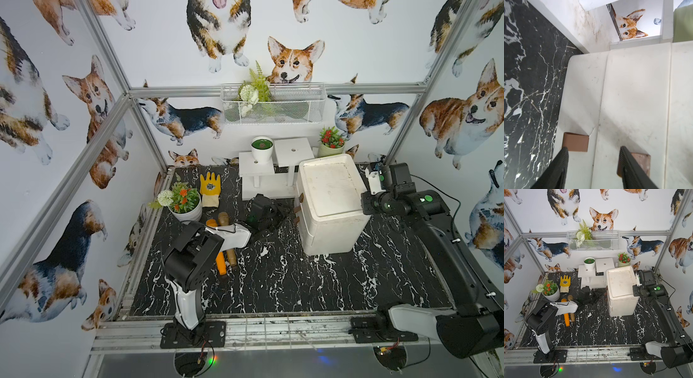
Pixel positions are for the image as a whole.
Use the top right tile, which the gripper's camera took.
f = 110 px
### Where along the depth axis is the drawer handles at (576, 141), counting from the camera?
1. 1.4 inches 2. 2.8 inches 3. 5.6 inches 4. 0.7 inches
3. 5.6 inches

### please estimate depth for the spot at (600, 157)
1. 5.2 inches 2. 9.9 inches
1. 5.2 inches

### The spot at (646, 165) is further than the spot at (640, 177) by how much?
1. 2.9 inches 2. 4.9 inches 3. 8.2 inches 4. 1.7 inches
4. 1.7 inches

### What depth does the camera see the spot at (603, 171) at?
1. 5.1 inches 2. 2.5 inches
1. 5.1 inches

### Taking depth into account, what's the distance between the drawer handles at (576, 141) and the spot at (607, 114)?
1. 1.1 inches 2. 4.4 inches 3. 2.2 inches 4. 9.0 inches
3. 2.2 inches

### distance camera the spot at (641, 81)
1. 5.0 inches 2. 1.1 inches 3. 10.3 inches 4. 2.4 inches
1. 5.0 inches

### 2 inches — is the spot at (529, 148) closer than that to the camera?
1. Yes 2. No
2. No

